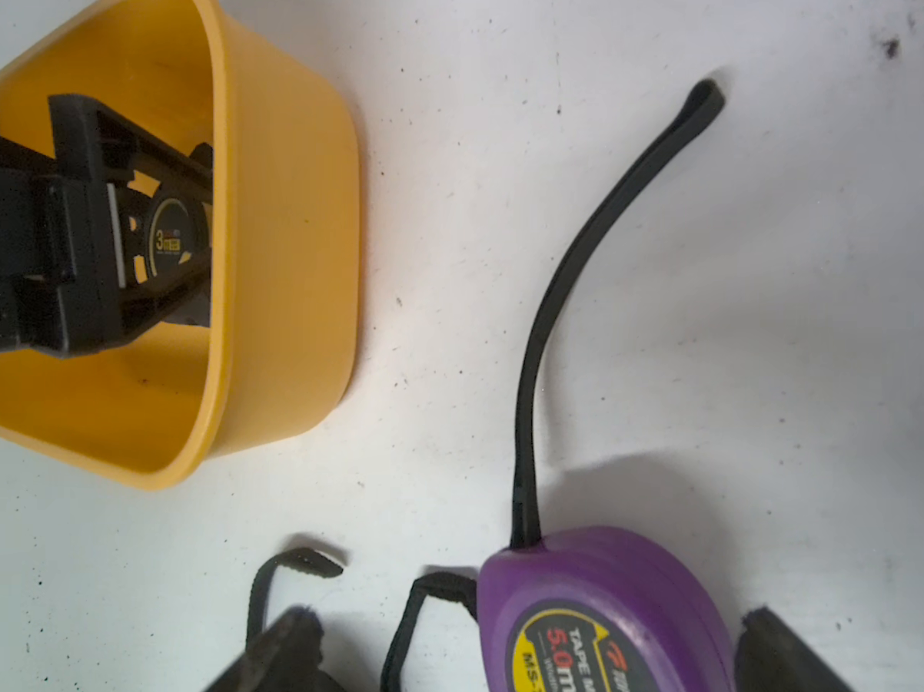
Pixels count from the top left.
camera-to-purple tape measure at pixel (607, 647) distance - 12.4 cm.
side offset from the jaws to the purple tape measure at pixel (607, 647) - Right: 2.1 cm.
wrist frame vert delta from the gripper axis to the purple tape measure at pixel (607, 647) - Down: 2.9 cm.
